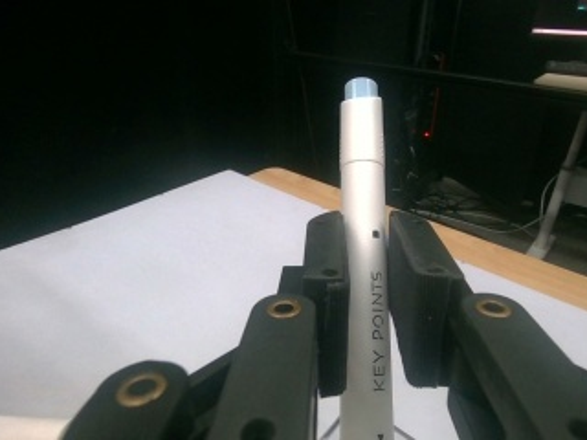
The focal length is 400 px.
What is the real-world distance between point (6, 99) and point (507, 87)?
3.772 ft

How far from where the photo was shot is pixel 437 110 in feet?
6.497

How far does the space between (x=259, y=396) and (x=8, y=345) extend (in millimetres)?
373

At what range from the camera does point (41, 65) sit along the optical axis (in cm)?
87.8

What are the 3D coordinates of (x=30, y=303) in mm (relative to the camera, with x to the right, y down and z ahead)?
(-241, 77, 383)

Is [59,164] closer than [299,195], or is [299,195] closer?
[299,195]

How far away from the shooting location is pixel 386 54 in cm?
166.8

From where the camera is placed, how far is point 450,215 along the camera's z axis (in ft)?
6.567

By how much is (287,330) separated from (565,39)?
162.3 cm

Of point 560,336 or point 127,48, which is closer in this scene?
point 560,336

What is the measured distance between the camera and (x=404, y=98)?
1918 millimetres

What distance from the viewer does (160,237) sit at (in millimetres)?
486

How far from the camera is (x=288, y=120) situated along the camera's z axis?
1.492 meters

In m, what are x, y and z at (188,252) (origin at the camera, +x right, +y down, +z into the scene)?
(-0.117, 0.036, 0.458)

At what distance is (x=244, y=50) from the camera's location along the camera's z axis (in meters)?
1.309

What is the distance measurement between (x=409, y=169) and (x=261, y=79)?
0.945 m

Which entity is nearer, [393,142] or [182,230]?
[182,230]
